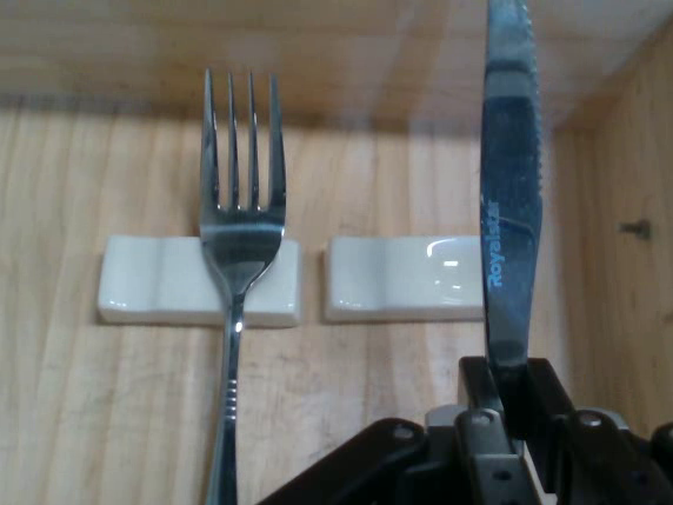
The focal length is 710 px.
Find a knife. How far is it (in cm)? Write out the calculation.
Location: (511, 224)
Edges: (481, 200), (541, 200)
Span in the image = 541 - 481 = 60 px
Physical span: about 1.5 cm
Depth = focal length * physical span / span in the image = 710 * 1.5 / 60 = 17.8 cm
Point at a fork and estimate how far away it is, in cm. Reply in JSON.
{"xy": [239, 236], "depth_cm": 27.7}
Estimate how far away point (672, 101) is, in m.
0.256
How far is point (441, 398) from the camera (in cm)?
28.6
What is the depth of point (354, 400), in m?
0.283
